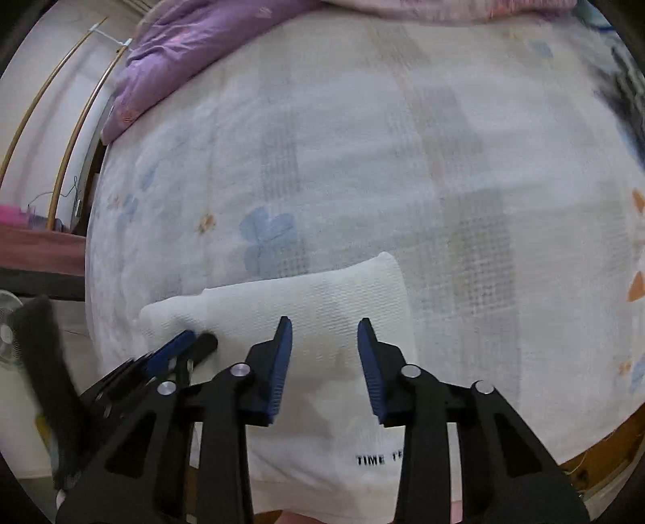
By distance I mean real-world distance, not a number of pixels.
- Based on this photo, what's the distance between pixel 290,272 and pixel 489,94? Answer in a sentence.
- A string stretched from pixel 290,272 to pixel 489,94 would measure 29.9cm.
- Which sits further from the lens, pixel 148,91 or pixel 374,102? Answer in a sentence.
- Comparing pixel 148,91 and pixel 374,102, the more distant object is pixel 148,91.
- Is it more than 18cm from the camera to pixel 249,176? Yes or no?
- Yes
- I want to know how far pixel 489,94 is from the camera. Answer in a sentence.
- The z-distance from the camera to pixel 489,94 is 18.3cm.
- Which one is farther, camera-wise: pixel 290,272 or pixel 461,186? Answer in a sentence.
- Of the two, pixel 290,272 and pixel 461,186, the farther is pixel 290,272.
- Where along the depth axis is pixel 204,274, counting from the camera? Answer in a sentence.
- The depth of pixel 204,274 is 28.3cm.
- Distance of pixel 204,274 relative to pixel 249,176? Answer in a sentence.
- Measured point to point, pixel 249,176 and pixel 204,274 are 13.1cm apart.
